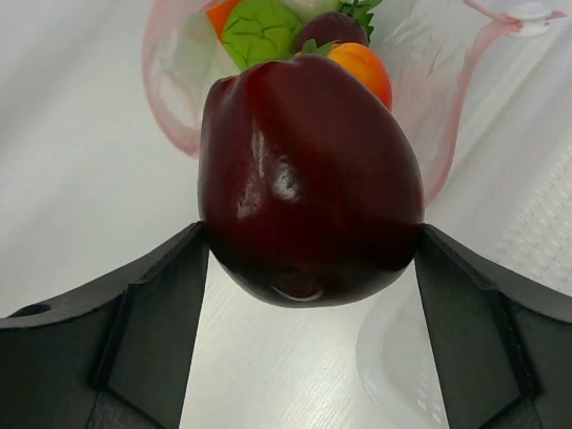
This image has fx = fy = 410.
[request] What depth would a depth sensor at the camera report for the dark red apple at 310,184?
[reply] About 0.107 meters.
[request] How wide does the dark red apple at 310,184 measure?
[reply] The dark red apple at 310,184: about 0.068 meters.
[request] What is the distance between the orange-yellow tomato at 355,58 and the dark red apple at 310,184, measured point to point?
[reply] Just about 0.161 meters.
